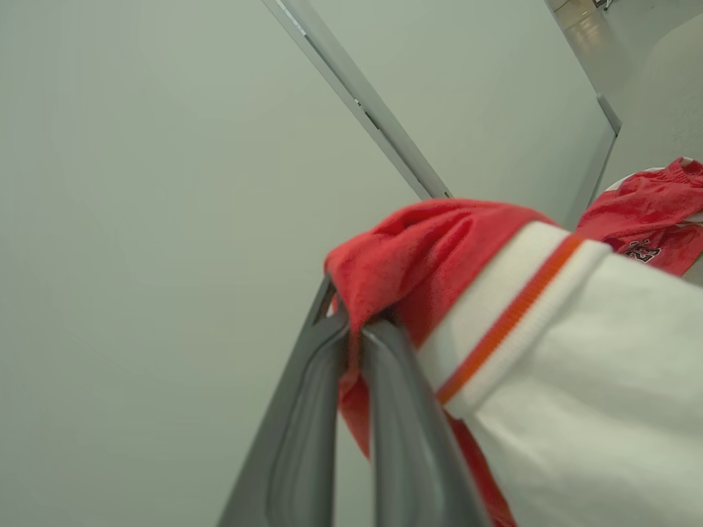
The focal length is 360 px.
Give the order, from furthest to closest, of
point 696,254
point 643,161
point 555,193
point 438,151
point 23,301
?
point 555,193, point 438,151, point 643,161, point 696,254, point 23,301

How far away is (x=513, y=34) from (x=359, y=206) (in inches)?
32.66

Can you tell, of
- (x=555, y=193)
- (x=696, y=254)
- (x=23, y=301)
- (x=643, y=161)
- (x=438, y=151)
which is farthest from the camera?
(x=555, y=193)

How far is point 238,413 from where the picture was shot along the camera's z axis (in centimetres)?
50.1

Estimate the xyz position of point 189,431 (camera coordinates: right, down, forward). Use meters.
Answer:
(-0.212, 0.221, 0.462)

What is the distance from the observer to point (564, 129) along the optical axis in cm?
112.0

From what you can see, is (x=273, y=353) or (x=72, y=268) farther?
(x=273, y=353)

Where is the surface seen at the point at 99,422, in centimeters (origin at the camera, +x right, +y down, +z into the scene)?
(-29.7, 18.9, 40.8)

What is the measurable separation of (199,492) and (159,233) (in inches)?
13.55

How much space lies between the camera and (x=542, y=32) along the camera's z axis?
3.709 ft

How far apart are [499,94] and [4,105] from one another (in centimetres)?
102.4

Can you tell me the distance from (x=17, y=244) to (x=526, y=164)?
1.077 meters

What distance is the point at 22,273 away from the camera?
1.234 feet

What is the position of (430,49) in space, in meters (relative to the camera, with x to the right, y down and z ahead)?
(0.189, -0.510, 0.828)

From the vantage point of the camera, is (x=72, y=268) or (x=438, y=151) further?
(x=438, y=151)

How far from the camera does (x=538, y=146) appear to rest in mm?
1021

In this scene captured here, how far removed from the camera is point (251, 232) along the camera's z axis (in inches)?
21.26

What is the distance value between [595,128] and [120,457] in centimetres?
157.6

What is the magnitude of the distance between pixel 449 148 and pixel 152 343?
71.1 centimetres

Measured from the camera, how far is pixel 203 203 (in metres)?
0.501

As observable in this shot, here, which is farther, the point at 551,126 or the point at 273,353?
the point at 551,126

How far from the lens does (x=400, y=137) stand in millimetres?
743

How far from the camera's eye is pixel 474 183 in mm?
851
